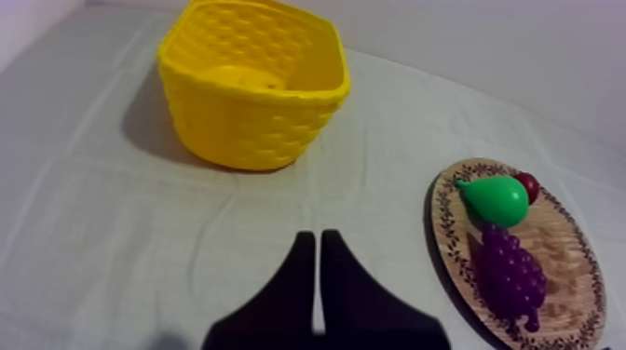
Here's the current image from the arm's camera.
the basket at 252,131 depth (from camera) - 33.8 centimetres
closer: the spot at 584,45 or the spot at 71,266 - the spot at 71,266
the spot at 150,137 behind the spot at 23,242 (depth) - 14.2 centimetres
measured depth of the spot at 78,139 - 36.0 centimetres
the spot at 610,195 camera range - 61.5 centimetres
distance the spot at 71,266 to the basket at 252,131 - 21.3 centimetres
distance from the spot at 78,139 to the spot at 584,45 - 101.5 centimetres
range the spot at 610,195 to the spot at 23,242 - 101.9 centimetres
